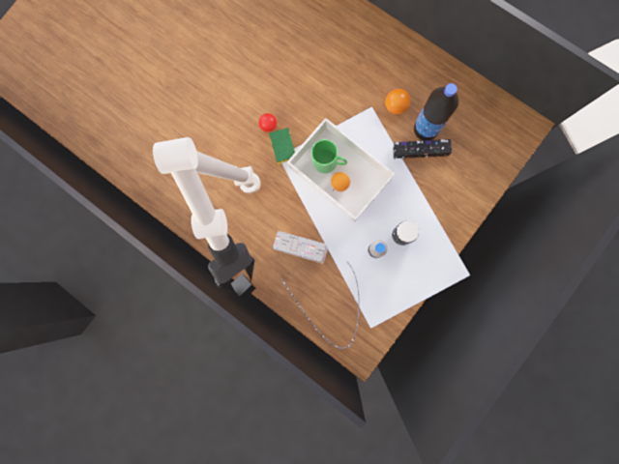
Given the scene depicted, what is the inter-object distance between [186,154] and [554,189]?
4.360 ft

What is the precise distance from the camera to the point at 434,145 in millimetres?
1390

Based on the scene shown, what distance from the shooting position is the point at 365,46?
4.875 ft

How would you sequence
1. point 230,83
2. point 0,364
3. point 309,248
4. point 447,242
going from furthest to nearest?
1. point 0,364
2. point 230,83
3. point 447,242
4. point 309,248

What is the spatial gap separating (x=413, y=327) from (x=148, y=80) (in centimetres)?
154.4

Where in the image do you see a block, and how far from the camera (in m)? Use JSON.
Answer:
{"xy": [243, 286], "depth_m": 1.061}

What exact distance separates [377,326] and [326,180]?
53.0cm

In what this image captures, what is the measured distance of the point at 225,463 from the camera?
2.116 meters

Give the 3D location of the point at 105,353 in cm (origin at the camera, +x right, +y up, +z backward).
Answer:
(-109.8, -65.4, -221.4)

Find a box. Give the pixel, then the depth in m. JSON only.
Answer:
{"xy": [300, 246], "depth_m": 1.217}

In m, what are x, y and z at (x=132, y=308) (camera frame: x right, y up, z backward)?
(-0.959, -0.418, -2.231)

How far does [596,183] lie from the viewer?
118.6 centimetres

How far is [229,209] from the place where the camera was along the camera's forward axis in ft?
4.769

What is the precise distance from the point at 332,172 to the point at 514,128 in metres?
0.647

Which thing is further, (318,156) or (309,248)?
(318,156)

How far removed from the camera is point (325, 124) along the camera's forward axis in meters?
1.416

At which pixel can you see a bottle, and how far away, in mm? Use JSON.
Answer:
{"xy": [436, 112], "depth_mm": 1205}

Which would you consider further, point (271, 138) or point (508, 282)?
point (271, 138)

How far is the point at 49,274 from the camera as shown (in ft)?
7.481

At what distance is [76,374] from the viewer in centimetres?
221.2

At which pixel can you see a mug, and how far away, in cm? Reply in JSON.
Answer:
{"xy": [326, 156], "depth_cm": 144.5}
